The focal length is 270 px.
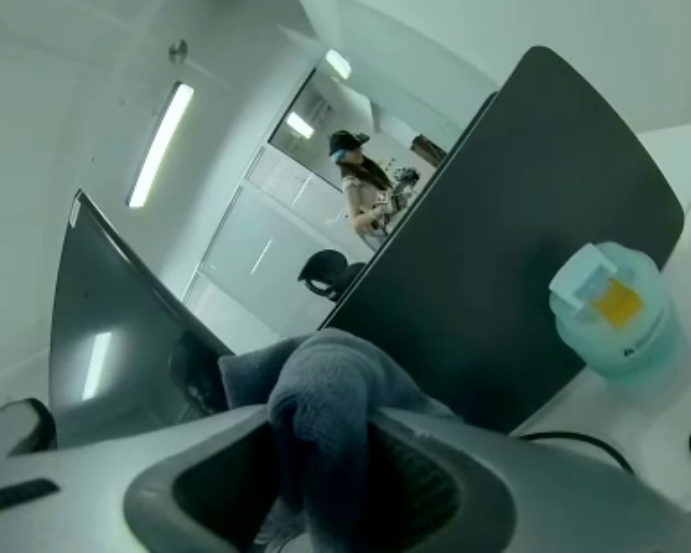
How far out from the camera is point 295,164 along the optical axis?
8.197 ft

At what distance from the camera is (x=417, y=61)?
1621 millimetres

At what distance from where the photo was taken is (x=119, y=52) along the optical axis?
1.41 meters

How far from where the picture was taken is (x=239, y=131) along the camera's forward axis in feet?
8.15

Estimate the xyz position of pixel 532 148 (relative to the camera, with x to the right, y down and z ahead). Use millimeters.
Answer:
(153, -102, 187)

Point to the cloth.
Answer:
(331, 404)

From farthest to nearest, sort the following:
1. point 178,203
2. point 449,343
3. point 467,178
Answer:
point 178,203 → point 449,343 → point 467,178

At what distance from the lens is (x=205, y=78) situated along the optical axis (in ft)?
7.72

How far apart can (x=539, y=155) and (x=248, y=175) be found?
282.3 centimetres

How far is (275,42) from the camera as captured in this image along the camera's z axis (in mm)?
2187

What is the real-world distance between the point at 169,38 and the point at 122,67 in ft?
2.11

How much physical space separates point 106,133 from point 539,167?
10.758 ft

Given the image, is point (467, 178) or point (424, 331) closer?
point (467, 178)

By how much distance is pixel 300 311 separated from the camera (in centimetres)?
289.0

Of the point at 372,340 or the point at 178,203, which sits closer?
the point at 372,340

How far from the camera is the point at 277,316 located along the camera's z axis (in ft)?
9.70

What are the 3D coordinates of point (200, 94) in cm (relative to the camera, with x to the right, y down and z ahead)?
(-156.9, -203.3, 240.8)

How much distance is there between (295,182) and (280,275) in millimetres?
981
